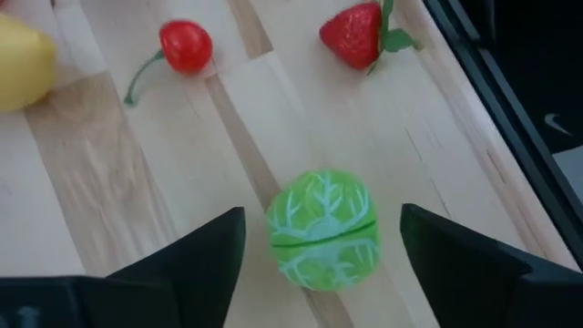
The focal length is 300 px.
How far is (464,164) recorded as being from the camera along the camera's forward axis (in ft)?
0.550

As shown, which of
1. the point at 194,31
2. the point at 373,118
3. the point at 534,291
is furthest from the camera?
the point at 373,118

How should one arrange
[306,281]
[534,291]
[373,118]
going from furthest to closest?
[373,118] > [306,281] > [534,291]

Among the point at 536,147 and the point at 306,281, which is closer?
the point at 306,281

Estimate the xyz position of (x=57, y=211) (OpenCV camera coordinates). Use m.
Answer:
(-0.119, 0.023, 0.146)

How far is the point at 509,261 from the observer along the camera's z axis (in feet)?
0.206

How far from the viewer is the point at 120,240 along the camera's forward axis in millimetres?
147

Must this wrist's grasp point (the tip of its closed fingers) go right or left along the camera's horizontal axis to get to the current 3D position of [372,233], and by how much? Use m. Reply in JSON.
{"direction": "right", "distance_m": 0.021}

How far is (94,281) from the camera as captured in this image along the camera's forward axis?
3.8cm

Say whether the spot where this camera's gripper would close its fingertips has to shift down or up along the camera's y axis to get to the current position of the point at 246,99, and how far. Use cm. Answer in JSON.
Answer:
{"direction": "up", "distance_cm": 5.6}

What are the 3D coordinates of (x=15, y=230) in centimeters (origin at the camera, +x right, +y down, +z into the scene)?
(-13.7, 3.1, 14.4)

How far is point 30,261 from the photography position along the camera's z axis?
0.465 feet

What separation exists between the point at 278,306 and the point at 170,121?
0.111 m

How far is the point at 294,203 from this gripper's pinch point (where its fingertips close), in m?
0.014

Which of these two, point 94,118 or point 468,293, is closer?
point 468,293

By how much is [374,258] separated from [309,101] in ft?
0.298

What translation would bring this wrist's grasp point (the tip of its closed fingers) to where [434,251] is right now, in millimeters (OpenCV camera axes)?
(30, 5, -26)

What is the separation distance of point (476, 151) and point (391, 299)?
97 millimetres

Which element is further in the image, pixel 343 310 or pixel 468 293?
pixel 343 310

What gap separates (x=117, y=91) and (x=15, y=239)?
8.8 cm

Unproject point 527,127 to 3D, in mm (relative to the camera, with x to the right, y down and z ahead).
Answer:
(139, -24, 174)

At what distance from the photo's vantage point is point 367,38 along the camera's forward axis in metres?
0.149

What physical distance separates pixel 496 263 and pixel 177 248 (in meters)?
0.072

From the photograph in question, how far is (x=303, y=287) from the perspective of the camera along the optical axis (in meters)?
0.150

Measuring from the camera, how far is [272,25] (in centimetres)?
17.2

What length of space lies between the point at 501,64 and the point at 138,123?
21.5 centimetres

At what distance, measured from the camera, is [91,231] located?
146 millimetres
